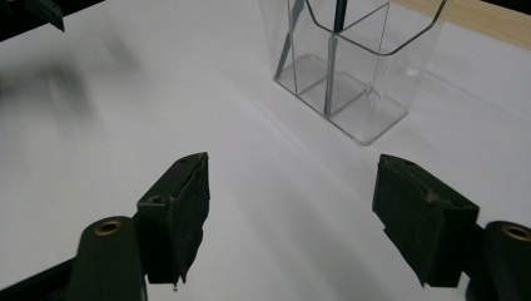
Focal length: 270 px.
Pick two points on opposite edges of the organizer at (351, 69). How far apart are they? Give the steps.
Actual size ≈ 13.4 cm
Opposite edges: (272, 72), (422, 72)
Size in the image = 422 - 272 = 150 px
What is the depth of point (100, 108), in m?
0.313
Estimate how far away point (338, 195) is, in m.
0.199
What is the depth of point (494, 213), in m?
0.173
